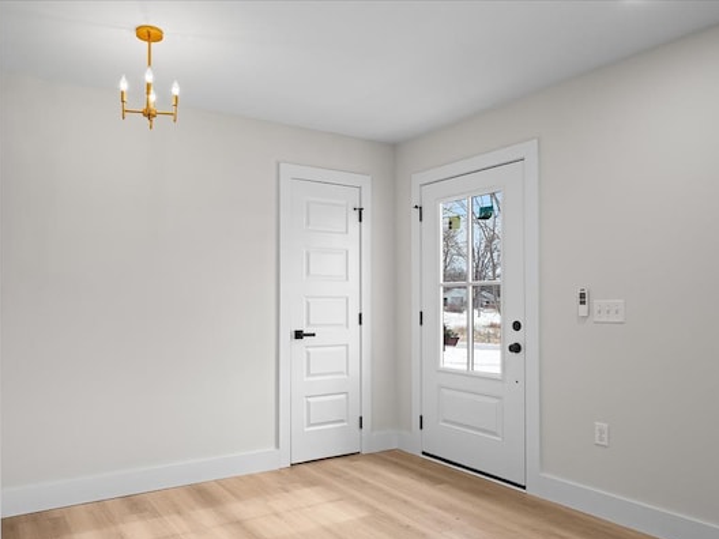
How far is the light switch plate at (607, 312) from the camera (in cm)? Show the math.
Opposite edges: (593, 311), (625, 311)
Real size: about 17.9 cm
Size in the image = 625 - 593 = 32 px
Focal length: about 540 px
Depth = focal length * real size / size in the image = 540 * 17.9 / 32 = 302.1 cm
